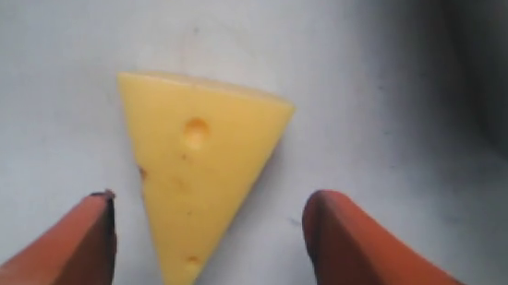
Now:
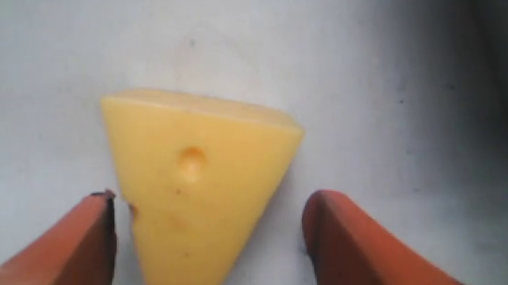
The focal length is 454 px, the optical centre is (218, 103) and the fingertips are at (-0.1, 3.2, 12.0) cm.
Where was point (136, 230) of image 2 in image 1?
[145, 190]
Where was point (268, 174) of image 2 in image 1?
[264, 141]
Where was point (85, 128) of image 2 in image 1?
[97, 109]
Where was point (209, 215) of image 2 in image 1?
[211, 175]
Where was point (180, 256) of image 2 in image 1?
[184, 215]
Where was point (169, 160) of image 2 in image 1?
[176, 130]
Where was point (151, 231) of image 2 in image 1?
[159, 192]
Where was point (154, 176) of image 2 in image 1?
[163, 143]
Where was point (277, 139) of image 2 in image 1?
[271, 113]
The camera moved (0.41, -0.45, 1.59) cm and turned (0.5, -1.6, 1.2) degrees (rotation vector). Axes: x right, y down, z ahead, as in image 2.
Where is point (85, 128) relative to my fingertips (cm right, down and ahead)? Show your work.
Same point in image 1: (97, 109)
Lens distortion: small
Corrected for the turn = (97, 109) rotated by (-0.5, 1.6, -1.2) degrees = (111, 115)
Shift in x = 111 − 85 = 26 px
Pixels from centre = 111 − 218 = -107 px
Depth = (focal length × move right − pixels from centre × move ahead) ÷ shift = (454 × 0.41 − (-107) × 1.59) ÷ 26 = (186.14 − (-170.13)) ÷ 26 = 356.27 ÷ 26 = 13.7 cm
Right of the camera = (x − centre x) × depth ÷ focal length = (85 − 218) × 13.7 ÷ 454 = -4.0 cm
Down from the camera = (y − centre y) × depth ÷ focal length = (128 − 103) × 13.7 ÷ 454 = 0.8 cm
From the fingertips = (right, down, depth) − fingertips = (-4.0, 0.8, 13.7) − (-0.1, 3.2, 12.0) = (-3.9, -2.4, 1.7) cm
Between the fingers? no
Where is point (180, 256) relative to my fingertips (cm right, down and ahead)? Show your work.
Same point in image 1: (184, 215)
Lens distortion: small
Corrected for the turn = (184, 215) rotated by (-0.5, 1.6, -1.2) degrees = (199, 220)
Shift in y = 220 − 256 = -36 px
Pixels from centre = 220 − 103 = 117 px
Depth = (focal length × move down − pixels from centre × move ahead) ÷ shift = (454 × (-0.45) − 117 × 1.59) ÷ (-36) = (-204.3 − 186.03) ÷ (-36) = -390.33 ÷ (-36) = 10.8 cm
Right of the camera = (x − centre x) × depth ÷ focal length = (180 − 218) × 10.8 ÷ 454 = -0.9 cm
Down from the camera = (y − centre y) × depth ÷ focal length = (256 − 103) × 10.8 ÷ 454 = 3.6 cm
From the fingertips = (right, down, depth) − fingertips = (-0.9, 3.6, 10.8) − (-0.1, 3.2, 12.0) = (-0.8, 0.4, -1.2) cm
Between the fingers? yes
